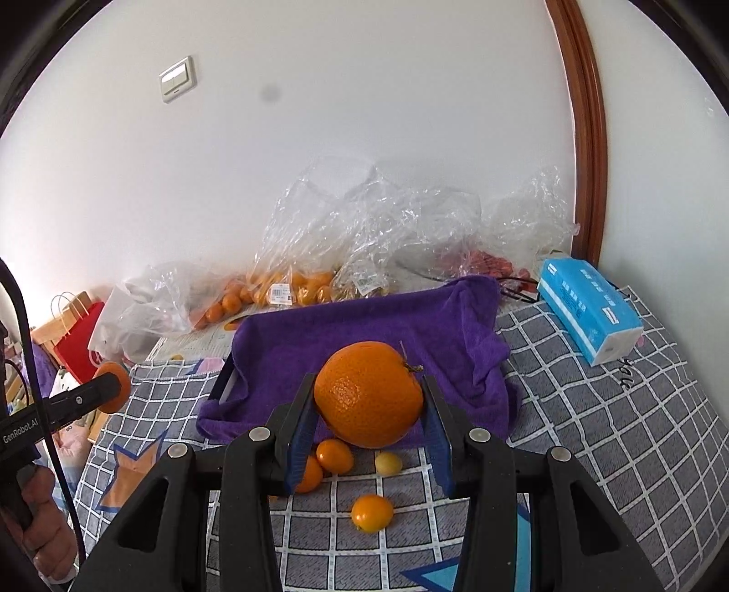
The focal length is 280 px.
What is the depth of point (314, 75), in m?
0.353
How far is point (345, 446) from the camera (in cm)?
23.2
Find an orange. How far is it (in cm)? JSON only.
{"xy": [368, 395], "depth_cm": 9.2}
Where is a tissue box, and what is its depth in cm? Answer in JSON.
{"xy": [603, 325], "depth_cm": 22.6}
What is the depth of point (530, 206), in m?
0.399
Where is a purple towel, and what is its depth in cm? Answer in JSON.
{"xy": [444, 327], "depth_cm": 36.2}
